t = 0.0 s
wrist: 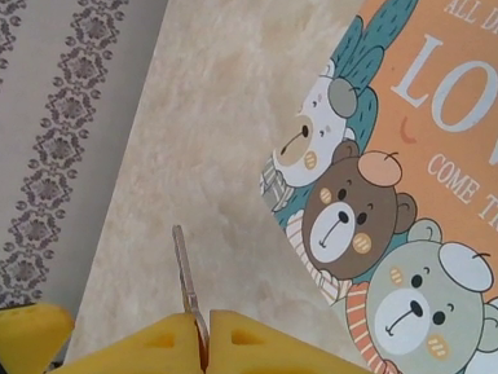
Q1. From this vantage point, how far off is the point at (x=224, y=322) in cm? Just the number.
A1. 8.7

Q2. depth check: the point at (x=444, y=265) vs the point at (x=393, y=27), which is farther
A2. point at (x=393, y=27)

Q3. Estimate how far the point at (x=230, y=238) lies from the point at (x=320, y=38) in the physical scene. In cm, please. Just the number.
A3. 16.9

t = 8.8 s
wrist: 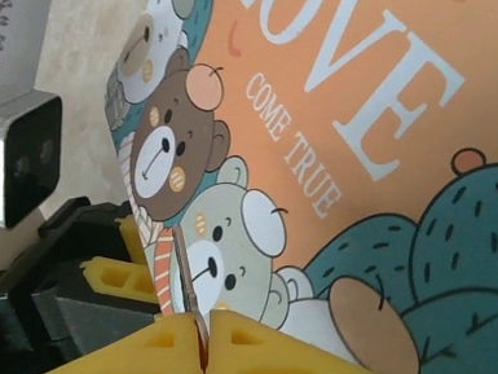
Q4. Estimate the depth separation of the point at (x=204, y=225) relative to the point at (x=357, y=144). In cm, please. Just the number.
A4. 3.8

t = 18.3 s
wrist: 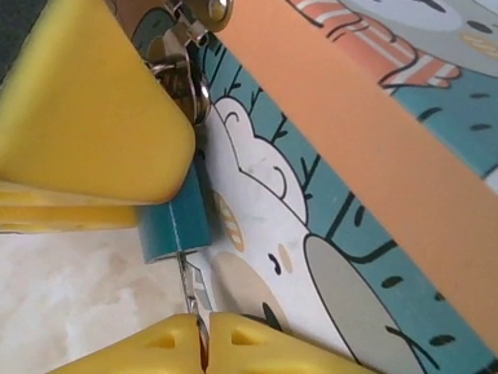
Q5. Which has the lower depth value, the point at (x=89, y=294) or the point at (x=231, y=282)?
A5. point at (x=231, y=282)

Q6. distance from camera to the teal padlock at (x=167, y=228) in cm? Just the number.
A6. 9.6

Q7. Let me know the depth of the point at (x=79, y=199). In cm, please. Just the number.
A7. 7.9

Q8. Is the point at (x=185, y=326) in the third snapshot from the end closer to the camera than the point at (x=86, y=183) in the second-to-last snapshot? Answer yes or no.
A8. Yes

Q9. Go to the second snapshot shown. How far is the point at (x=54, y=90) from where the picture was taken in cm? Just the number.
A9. 53.3

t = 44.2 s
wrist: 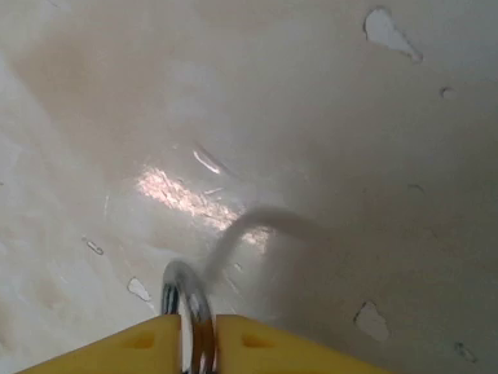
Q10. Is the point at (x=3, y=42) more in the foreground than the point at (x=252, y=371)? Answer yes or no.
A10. No

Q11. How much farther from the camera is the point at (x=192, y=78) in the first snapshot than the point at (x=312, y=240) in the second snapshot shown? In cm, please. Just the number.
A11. 42.7

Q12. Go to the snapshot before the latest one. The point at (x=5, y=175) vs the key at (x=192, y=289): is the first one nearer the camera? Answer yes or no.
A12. Yes

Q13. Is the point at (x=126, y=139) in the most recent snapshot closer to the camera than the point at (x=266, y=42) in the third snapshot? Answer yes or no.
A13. No

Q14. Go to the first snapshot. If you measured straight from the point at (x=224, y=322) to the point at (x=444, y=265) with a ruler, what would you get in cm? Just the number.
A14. 10.7

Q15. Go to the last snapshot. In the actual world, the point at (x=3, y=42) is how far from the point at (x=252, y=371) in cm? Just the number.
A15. 10.6

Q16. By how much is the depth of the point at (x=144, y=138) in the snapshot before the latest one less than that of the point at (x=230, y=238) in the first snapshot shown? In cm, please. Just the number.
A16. 32.8

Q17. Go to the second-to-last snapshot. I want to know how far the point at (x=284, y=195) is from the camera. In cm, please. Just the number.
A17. 8.5

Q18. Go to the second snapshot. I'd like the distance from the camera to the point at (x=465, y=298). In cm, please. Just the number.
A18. 8.7

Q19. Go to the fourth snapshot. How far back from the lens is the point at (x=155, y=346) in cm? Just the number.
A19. 7.8

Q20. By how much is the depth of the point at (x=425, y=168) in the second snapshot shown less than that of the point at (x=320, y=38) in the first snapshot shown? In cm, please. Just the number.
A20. 27.7

